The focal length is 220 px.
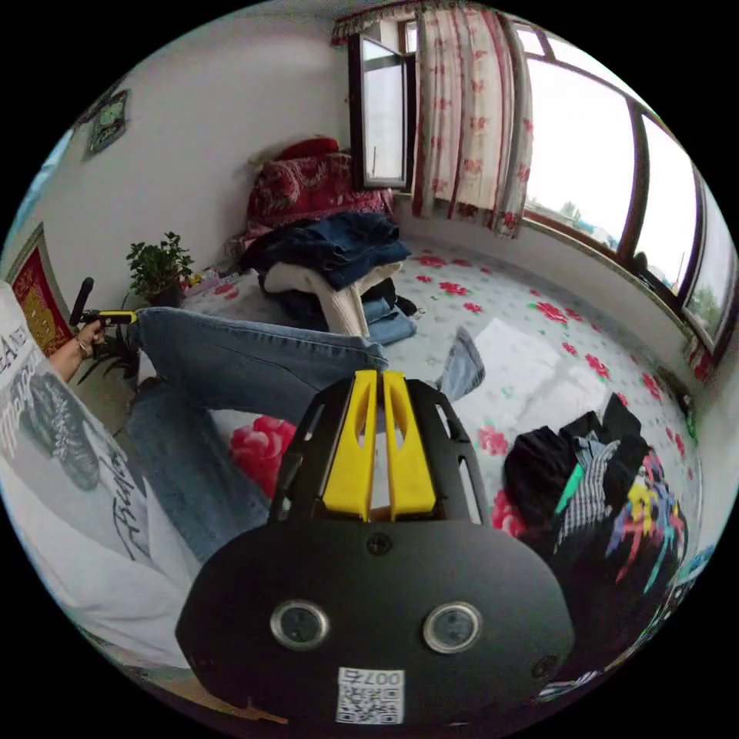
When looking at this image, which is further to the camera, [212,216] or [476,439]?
[212,216]

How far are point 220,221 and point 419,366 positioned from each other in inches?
60.88

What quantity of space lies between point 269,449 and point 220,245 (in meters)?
1.488

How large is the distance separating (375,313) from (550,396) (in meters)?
0.579

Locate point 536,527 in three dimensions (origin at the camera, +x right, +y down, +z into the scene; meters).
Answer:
(0.309, 0.277, 0.270)

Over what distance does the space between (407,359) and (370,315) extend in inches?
6.54

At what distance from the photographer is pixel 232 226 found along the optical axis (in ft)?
3.540

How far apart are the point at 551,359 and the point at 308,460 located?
2.827 feet

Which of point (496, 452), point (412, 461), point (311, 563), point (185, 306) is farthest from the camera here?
point (185, 306)

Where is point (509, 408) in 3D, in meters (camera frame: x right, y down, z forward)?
(0.363, 0.079, 0.493)

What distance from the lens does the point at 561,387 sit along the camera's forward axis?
527 millimetres

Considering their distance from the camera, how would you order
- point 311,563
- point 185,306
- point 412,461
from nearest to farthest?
point 311,563
point 412,461
point 185,306

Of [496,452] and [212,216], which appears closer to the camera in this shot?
[496,452]

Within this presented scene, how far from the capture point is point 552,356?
0.621 m

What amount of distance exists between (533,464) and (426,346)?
1.456ft

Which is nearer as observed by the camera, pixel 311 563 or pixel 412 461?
pixel 311 563

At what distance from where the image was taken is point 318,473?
6.8 cm

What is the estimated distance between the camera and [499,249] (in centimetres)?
116.6

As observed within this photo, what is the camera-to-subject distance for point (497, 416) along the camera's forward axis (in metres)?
0.479

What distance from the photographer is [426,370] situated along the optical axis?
587mm

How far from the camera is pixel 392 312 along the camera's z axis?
66.4 cm

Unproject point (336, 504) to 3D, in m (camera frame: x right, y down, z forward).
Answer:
(-0.010, 0.039, 0.059)

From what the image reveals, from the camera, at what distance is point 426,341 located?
66.9 centimetres
